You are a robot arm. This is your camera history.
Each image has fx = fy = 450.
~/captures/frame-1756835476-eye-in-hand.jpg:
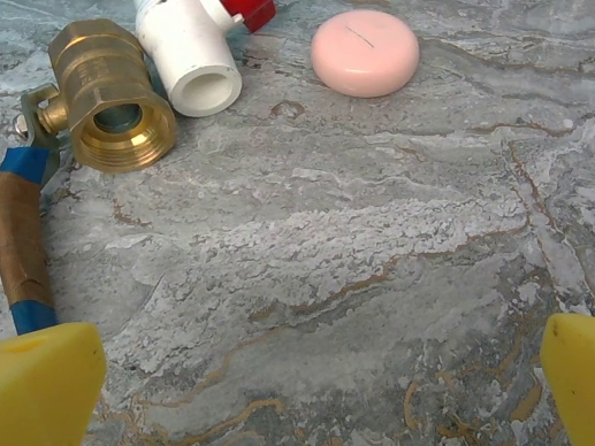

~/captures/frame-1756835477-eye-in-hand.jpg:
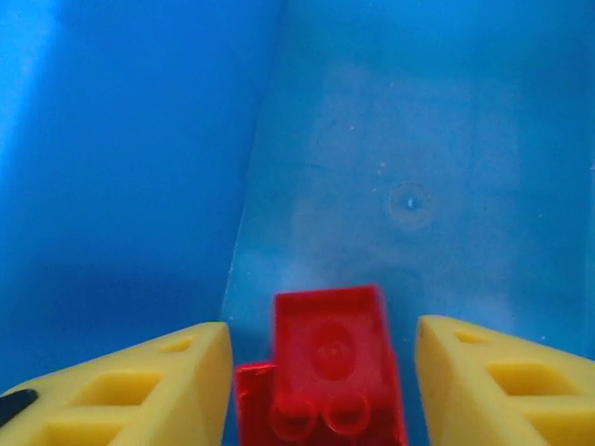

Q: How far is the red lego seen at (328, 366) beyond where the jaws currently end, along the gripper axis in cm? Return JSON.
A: {"result_cm": 2.0}
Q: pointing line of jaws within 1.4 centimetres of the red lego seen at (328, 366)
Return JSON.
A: {"result": false}
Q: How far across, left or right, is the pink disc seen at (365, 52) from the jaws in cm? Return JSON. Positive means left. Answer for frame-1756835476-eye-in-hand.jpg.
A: {"left_cm": -2.0}
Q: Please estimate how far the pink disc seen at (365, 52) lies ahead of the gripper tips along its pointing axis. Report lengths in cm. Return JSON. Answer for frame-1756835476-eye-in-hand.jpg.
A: {"result_cm": 13.1}
